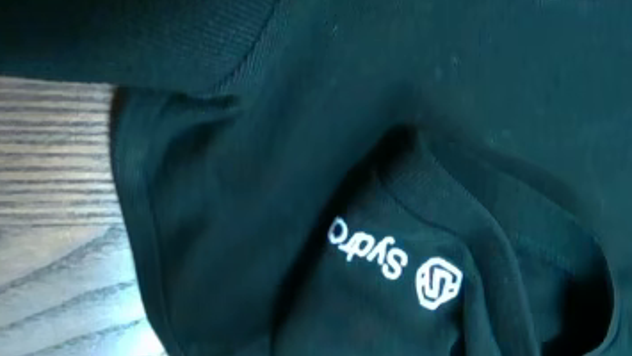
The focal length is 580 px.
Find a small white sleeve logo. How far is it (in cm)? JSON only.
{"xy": [438, 275], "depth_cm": 17.8}
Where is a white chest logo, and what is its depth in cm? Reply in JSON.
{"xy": [358, 244], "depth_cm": 17.1}
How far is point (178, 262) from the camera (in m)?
0.170
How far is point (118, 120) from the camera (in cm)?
14.7
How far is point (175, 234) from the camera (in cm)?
16.6
